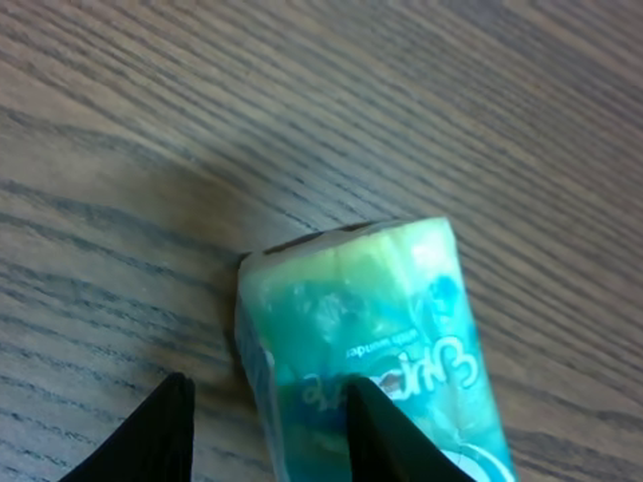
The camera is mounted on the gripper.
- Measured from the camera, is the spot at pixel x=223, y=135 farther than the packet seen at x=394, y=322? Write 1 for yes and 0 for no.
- 1
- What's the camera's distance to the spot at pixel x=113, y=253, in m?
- 0.111 m
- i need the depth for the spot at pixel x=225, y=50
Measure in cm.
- 12.0 cm
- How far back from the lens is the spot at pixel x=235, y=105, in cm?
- 12.0 cm
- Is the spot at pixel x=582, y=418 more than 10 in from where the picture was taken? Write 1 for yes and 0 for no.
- 0
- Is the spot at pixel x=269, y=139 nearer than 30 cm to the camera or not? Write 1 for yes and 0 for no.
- 1
